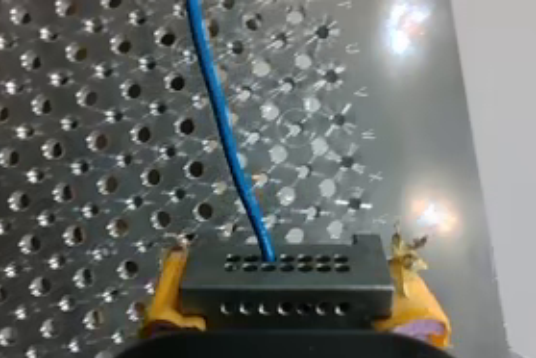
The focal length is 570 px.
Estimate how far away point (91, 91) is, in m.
0.266
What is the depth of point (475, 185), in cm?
27.8
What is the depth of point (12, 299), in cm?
26.8
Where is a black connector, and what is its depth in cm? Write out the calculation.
Position in the image: (283, 274)
Edge pixels: (181, 281), (390, 281)
Size in the image = 390 − 181 = 209 px
True size ≈ 4.1 cm
Depth = focal length × true size / size in the image = 570 × 4.1 / 209 = 11.2 cm
